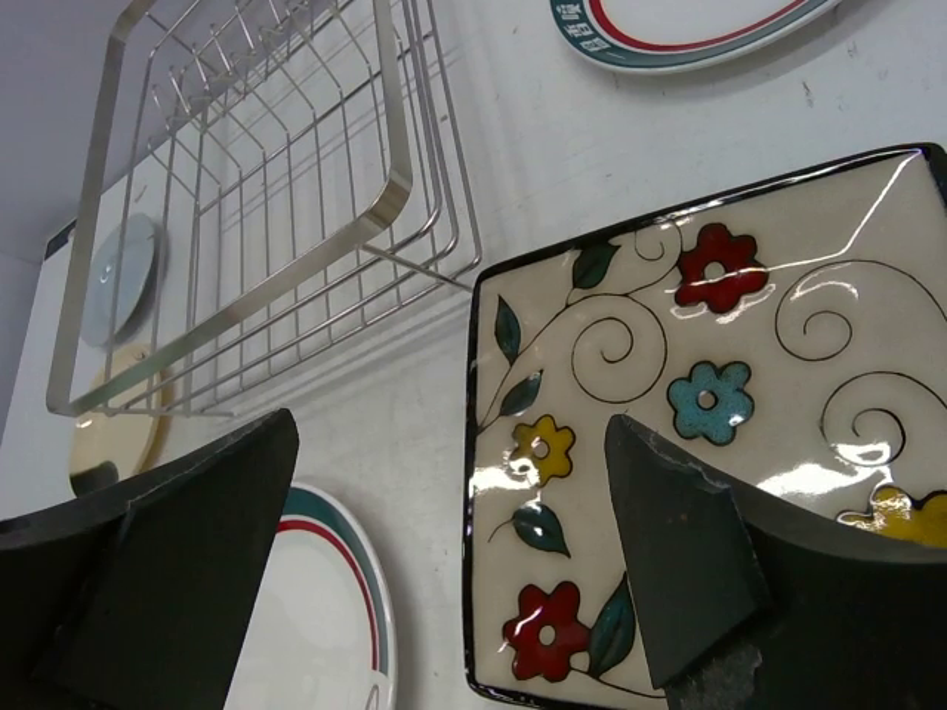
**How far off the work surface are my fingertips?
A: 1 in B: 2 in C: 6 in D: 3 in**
C

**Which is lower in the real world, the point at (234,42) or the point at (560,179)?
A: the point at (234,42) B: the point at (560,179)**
B

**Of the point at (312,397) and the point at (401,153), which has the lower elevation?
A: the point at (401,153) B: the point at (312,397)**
B

